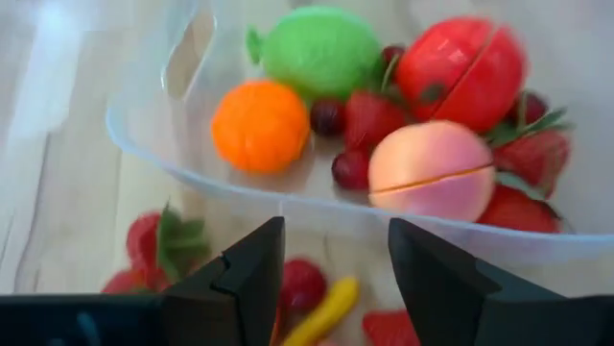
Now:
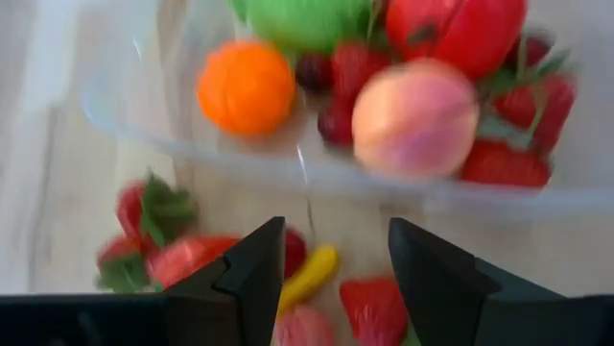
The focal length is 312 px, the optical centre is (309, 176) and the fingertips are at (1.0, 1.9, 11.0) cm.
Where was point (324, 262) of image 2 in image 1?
[345, 297]
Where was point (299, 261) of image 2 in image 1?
[321, 296]
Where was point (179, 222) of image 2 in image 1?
[191, 256]
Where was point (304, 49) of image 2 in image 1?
[318, 95]
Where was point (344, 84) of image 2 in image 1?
[358, 130]
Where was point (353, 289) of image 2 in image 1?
[375, 320]
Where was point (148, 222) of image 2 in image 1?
[162, 253]
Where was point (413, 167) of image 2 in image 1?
[434, 212]
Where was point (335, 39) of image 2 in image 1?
[350, 88]
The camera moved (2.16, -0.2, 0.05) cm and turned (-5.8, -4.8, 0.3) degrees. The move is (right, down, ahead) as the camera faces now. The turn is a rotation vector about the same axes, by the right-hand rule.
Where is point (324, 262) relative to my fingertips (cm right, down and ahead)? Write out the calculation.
In image 1: (345, 297)
Lens distortion: small
Without the rotation = (345, 297) rotated by (5.8, 4.8, -0.3) degrees = (371, 263)
Parallax in x = 371 - 324 = 47 px
Pixels from centre = 371 - 309 = 62 px
Depth = (focal length * move right - pixels from centre * move ahead) / parallax = (312 * 2.16 - 62 * 0.05) / 47 = (673.92 - 3.1) / 47 = 670.82 / 47 = 14.3 cm
Right of the camera = (x - centre x) * depth / focal length = (324 - 309) * 14.3 / 312 = 0.7 cm
Down from the camera = (y - centre y) * depth / focal length = (262 - 176) * 14.3 / 312 = 3.9 cm
Offset = (right, down, depth) - fingertips = (0.7, 3.9, 14.3) - (1.0, 1.9, 11.0) = (-0.3, 2.0, 3.3) cm
Would closing now pinch that exact spot? no
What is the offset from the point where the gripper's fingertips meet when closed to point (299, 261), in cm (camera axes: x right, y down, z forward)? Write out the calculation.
In image 1: (321, 296)
Lens distortion: small
Without the rotation = (321, 296) rotated by (5.8, 4.8, -0.3) degrees = (347, 262)
Parallax in x = 347 - 299 = 48 px
Pixels from centre = 347 - 309 = 38 px
Depth = (focal length * move right - pixels from centre * move ahead) / parallax = (312 * 2.16 - 38 * 0.05) / 48 = (673.92 - 1.9) / 48 = 672.02 / 48 = 14.0 cm
Right of the camera = (x - centre x) * depth / focal length = (299 - 309) * 14.0 / 312 = -0.4 cm
Down from the camera = (y - centre y) * depth / focal length = (261 - 176) * 14.0 / 312 = 3.8 cm
Offset = (right, down, depth) - fingertips = (-0.4, 3.8, 14.0) - (1.0, 1.9, 11.0) = (-1.4, 1.9, 3.0) cm
Would closing now pinch that exact spot? no
